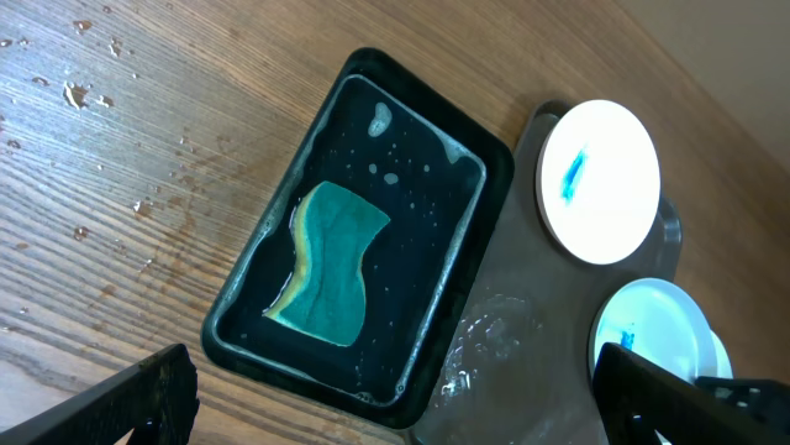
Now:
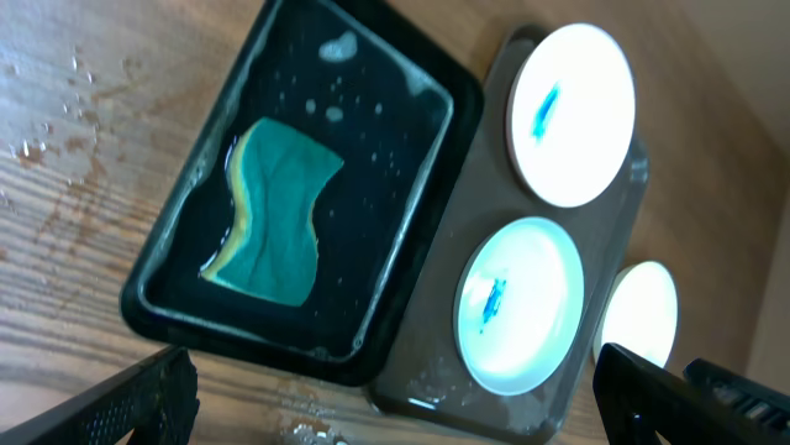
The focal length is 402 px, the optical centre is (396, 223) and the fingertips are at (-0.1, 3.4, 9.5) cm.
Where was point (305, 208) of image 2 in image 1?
[356, 258]
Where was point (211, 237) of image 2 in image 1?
[275, 282]
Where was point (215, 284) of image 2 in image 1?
[277, 323]
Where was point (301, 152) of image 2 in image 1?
[355, 210]
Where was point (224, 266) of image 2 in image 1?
[285, 307]
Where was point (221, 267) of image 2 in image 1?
[283, 308]
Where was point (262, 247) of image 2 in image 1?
[319, 291]
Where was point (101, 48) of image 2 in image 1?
[202, 128]
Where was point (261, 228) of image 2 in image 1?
[318, 274]
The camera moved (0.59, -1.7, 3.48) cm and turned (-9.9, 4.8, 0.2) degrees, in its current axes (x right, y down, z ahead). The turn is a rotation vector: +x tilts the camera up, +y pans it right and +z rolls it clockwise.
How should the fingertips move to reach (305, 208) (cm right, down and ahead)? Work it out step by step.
In image 1: (356, 258)
Lens distortion: small
Corrected for the turn = (356, 258) rotated by (9.9, -4.8, -0.2) degrees = (322, 189)
Shift in y = 189 - 208 = -19 px
Pixels from centre = 189 - 223 = -34 px
Depth = (focal length * move down - pixels from centre * move ahead) / shift = (402 * (-1.7) - (-34) * 3.48) / (-19) = (-683.4 - (-118.32)) / (-19) = -565.08 / (-19) = 29.7 cm
Right of the camera = (x - centre x) * depth / focal length = (305 - 396) * 29.7 / 402 = -6.7 cm
Down from the camera = (y - centre y) * depth / focal length = (208 - 223) * 29.7 / 402 = -1.1 cm
Offset = (right, down, depth) - fingertips = (-6.7, -1.1, 29.7) - (-0.1, 3.4, 9.5) = (-6.6, -4.5, 20.2) cm
Would closing now pinch that exact spot? no
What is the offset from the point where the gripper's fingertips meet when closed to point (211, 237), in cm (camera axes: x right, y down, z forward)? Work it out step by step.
In image 1: (275, 282)
Lens distortion: small
Corrected for the turn = (275, 282) rotated by (9.9, -4.8, -0.2) degrees = (239, 213)
Shift in x = 239 - 211 = 28 px
Pixels from centre = 239 - 396 = -157 px
Depth = (focal length * move right - pixels from centre * move ahead) / shift = (402 * 0.59 - (-157) * 3.48) / 28 = (237.18 - (-546.36)) / 28 = 783.54 / 28 = 28.0 cm
Right of the camera = (x - centre x) * depth / focal length = (211 - 396) * 28.0 / 402 = -12.9 cm
Down from the camera = (y - centre y) * depth / focal length = (237 - 223) * 28.0 / 402 = 1.0 cm
Offset = (right, down, depth) - fingertips = (-12.9, 1.0, 28.0) - (-0.1, 3.4, 9.5) = (-12.8, -2.4, 18.5) cm
Would closing now pinch that exact spot? no
